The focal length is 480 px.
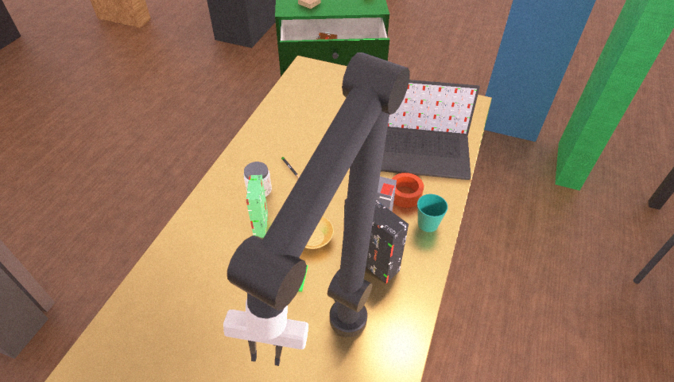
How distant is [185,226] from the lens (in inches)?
57.70

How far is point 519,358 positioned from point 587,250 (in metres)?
0.720

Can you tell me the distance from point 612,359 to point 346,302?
1.461m

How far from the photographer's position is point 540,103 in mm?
2659

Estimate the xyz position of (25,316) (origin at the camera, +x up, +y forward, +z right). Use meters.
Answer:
(-0.509, 1.932, -1.265)

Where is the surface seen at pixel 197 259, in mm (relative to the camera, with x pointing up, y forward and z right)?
(-198, 1386, -407)

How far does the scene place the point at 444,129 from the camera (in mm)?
1735

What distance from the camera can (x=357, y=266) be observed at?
1038 mm

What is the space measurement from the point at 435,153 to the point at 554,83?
127.9cm

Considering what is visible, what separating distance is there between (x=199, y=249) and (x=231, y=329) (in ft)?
2.327

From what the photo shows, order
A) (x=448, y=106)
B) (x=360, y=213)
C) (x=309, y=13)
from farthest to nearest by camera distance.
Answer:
(x=309, y=13), (x=448, y=106), (x=360, y=213)

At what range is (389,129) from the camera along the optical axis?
5.776 ft

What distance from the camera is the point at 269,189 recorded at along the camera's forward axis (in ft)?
5.056

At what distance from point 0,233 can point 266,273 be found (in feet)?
7.706

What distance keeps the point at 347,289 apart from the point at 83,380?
680 millimetres

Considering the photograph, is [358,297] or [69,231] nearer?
[358,297]

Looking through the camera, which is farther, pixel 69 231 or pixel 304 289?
pixel 69 231

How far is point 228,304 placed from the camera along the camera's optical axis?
4.229ft

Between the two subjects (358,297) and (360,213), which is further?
(358,297)

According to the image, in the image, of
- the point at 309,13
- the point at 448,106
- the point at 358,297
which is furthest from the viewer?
the point at 309,13

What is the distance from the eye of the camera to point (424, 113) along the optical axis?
170.3 centimetres

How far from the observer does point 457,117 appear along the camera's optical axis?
5.565 ft

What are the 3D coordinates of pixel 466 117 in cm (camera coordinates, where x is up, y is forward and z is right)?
(26.2, 169.1, 46.2)
